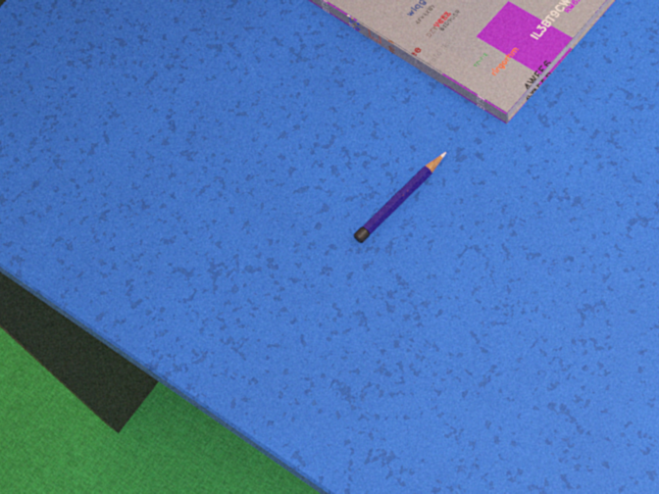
line length point [556, 58] to the pencil at [396, 200] = 15.7 cm
measured distance point [467, 86] to point [536, 80] = 5.0 cm
point [134, 337] ↔ point [554, 47] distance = 35.6 cm
the pencil at [396, 200] depth estimate = 80.3 cm
distance from point [112, 202] to point [375, 34] = 22.7 cm
point [556, 58] range from camera = 83.4 cm
point [554, 47] camera depth = 82.9 cm
point [134, 337] observed depth = 79.7 cm
